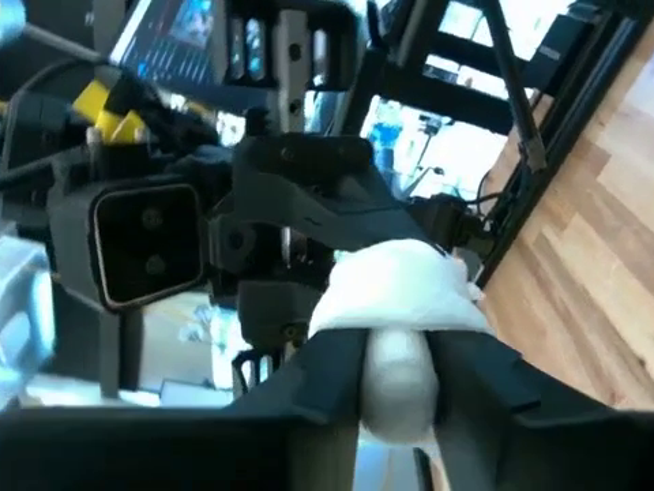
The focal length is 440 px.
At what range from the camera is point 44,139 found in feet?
0.739

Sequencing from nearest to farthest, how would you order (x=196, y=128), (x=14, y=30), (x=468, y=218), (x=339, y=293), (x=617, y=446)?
(x=617, y=446)
(x=339, y=293)
(x=196, y=128)
(x=468, y=218)
(x=14, y=30)

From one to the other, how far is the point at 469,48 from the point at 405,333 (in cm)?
128.6

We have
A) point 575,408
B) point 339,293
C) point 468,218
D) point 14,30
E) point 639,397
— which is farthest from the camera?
point 14,30

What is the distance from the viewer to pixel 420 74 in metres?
0.892

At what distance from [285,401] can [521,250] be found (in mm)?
650

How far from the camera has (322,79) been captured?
7.77 inches

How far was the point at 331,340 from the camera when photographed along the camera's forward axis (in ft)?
0.269

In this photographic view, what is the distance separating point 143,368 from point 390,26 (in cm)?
452.0

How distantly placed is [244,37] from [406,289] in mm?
127

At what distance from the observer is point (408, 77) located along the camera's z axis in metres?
0.896

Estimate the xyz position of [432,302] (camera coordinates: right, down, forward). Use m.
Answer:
(0.023, 0.012, 0.095)

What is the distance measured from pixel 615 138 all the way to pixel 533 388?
0.561m

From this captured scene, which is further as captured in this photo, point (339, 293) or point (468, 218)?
point (468, 218)

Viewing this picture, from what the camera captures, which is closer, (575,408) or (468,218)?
(575,408)

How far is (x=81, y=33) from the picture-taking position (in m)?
2.838

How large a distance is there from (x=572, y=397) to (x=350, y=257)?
2.69 inches

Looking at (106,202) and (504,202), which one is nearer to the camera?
(106,202)

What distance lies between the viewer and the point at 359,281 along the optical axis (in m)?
0.105

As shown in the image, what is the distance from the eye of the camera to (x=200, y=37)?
980 mm

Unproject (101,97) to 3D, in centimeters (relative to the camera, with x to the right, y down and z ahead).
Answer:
(-11.4, -7.5, 22.9)

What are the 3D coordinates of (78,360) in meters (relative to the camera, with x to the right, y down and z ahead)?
(-2.427, 1.128, 4.392)

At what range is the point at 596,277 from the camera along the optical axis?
48.3 centimetres
